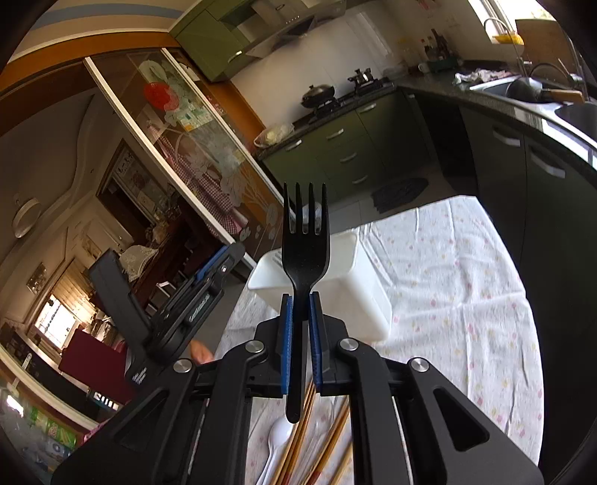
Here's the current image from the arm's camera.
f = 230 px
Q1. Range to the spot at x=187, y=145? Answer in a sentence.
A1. Measured from the camera, the spot at x=187, y=145 is 119.3 centimetres away.

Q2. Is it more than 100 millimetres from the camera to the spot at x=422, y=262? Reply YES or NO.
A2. YES.

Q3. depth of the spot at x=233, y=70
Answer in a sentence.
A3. The distance between the lens and the spot at x=233, y=70 is 160.4 centimetres.

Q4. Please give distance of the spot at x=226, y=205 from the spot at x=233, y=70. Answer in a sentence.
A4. Taking depth into account, the spot at x=226, y=205 and the spot at x=233, y=70 are 140.4 centimetres apart.

